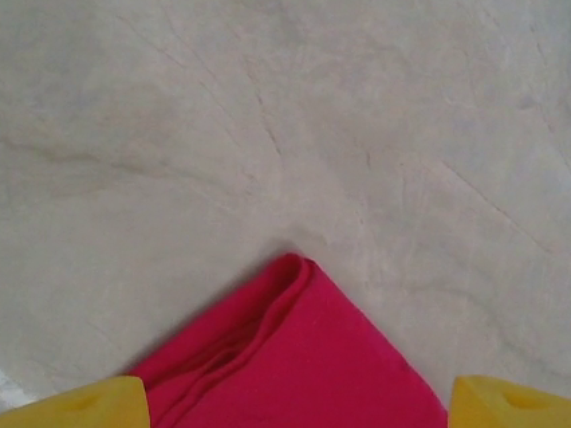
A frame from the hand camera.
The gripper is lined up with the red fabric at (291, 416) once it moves 0.1in left and 4.5in down.
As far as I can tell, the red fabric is 9.2in from the camera.
